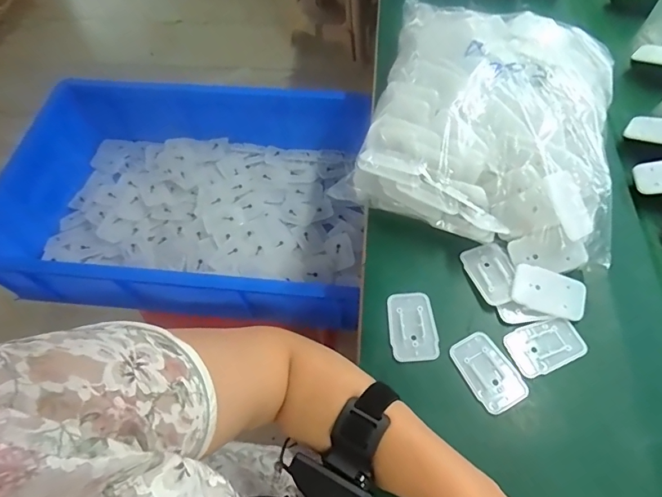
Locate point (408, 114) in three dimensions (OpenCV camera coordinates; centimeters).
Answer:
(8.4, -14.5, 47.3)

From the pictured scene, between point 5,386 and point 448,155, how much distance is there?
1.305 ft

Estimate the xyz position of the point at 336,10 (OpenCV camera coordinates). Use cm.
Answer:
(2.1, -94.2, 173.0)

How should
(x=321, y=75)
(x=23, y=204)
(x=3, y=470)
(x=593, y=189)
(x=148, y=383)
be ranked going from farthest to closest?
(x=321, y=75) → (x=23, y=204) → (x=593, y=189) → (x=148, y=383) → (x=3, y=470)

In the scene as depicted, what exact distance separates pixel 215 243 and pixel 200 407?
0.473 meters

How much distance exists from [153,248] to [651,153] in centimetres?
69.8

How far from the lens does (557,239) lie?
426mm

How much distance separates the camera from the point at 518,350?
0.411 m

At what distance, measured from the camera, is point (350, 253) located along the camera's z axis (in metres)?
0.725

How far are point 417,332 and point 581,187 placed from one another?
21.4cm

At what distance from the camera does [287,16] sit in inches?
63.03

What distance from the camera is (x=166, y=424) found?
0.220 m

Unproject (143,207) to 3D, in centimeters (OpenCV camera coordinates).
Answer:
(-31.9, -7.0, 74.5)

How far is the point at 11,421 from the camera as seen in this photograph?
152 millimetres

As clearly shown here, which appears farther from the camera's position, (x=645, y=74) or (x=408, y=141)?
(x=645, y=74)

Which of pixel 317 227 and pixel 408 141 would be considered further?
pixel 317 227

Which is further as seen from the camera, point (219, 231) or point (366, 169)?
point (219, 231)

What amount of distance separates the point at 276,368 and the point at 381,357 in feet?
0.408

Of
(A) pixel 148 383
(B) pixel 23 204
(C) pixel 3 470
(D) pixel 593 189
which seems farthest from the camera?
(B) pixel 23 204

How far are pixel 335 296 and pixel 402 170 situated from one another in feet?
0.665

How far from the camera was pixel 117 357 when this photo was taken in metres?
0.218

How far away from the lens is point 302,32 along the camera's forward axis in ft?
5.215

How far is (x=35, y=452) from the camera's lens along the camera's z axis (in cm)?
15.5
